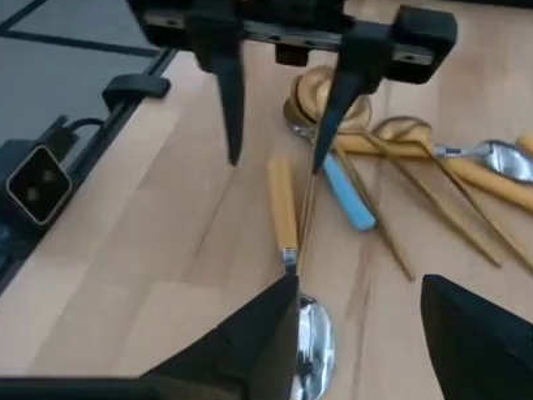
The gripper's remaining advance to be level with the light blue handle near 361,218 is 0.187 metres.
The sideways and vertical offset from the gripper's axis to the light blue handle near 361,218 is 0.019 metres right and 0.051 metres down.
